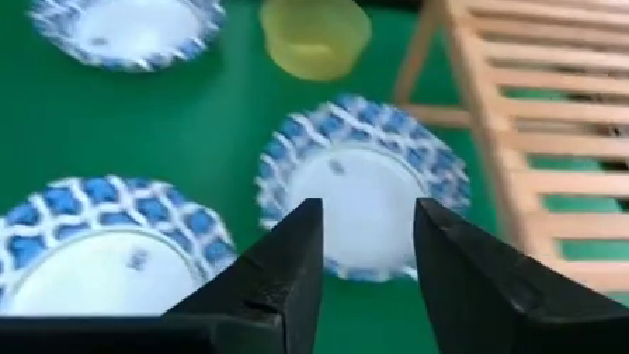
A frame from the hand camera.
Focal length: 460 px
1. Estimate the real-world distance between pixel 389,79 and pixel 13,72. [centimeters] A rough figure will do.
The distance is about 40 centimeters.
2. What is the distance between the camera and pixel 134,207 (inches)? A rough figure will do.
I'd estimate 14 inches.
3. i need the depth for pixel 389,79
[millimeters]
530 millimeters or so.
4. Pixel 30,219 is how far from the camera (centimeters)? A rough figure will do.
34 centimeters from the camera.
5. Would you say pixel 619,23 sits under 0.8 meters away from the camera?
Yes
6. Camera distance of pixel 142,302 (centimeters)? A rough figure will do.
35 centimeters.
